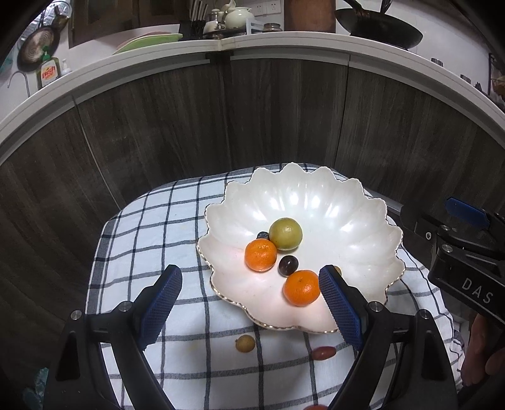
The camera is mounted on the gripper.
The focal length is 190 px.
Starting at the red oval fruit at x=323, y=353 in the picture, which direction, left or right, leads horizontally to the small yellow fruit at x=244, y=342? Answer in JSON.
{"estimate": "left"}
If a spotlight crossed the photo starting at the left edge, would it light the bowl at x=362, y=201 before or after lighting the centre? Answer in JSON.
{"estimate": "after"}
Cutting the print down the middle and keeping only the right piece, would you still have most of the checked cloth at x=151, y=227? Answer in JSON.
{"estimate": "no"}
